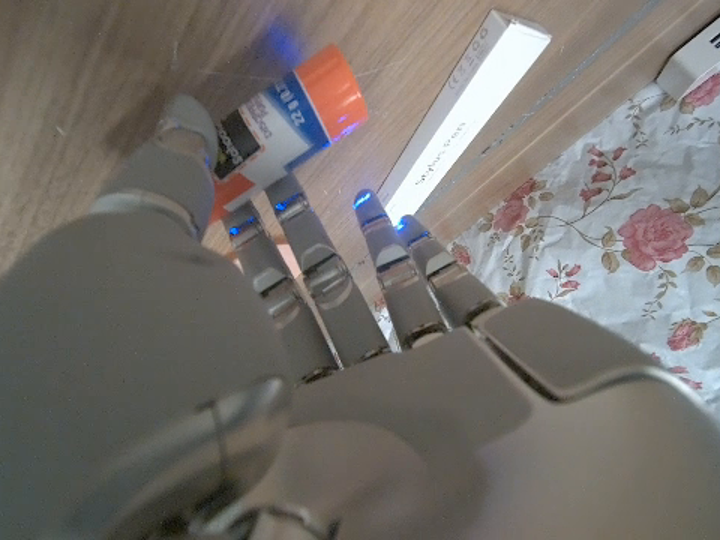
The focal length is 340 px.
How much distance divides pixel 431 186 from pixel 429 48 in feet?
0.439

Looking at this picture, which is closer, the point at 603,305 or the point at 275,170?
the point at 275,170

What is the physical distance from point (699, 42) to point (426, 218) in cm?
39.4

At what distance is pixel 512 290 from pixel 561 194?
0.536 feet

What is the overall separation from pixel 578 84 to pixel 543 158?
0.589ft

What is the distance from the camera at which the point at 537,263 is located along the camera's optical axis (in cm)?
55.6

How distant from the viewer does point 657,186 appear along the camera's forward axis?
482 millimetres

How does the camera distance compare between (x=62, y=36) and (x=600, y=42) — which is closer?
(x=62, y=36)

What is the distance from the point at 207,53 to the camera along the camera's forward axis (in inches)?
5.19

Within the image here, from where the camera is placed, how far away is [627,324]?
48.6 cm

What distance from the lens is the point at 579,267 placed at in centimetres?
52.1

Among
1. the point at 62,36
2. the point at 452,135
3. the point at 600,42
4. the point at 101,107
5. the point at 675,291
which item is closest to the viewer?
the point at 62,36

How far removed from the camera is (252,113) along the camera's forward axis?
4.74 inches

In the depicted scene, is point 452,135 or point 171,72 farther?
point 452,135

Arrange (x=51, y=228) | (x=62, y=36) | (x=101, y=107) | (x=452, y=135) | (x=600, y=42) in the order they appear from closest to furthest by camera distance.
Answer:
(x=62, y=36), (x=101, y=107), (x=51, y=228), (x=452, y=135), (x=600, y=42)

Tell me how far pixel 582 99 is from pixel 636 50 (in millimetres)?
60

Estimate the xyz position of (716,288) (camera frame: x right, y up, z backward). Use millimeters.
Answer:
(466, -23, -434)

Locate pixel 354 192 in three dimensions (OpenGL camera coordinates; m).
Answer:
(-0.004, 0.060, -0.285)

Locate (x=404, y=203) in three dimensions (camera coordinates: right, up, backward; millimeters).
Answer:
(42, 58, -318)

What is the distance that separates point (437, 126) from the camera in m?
0.243

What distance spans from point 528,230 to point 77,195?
1.936 feet

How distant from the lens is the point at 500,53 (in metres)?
0.209

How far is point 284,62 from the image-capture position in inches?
5.98
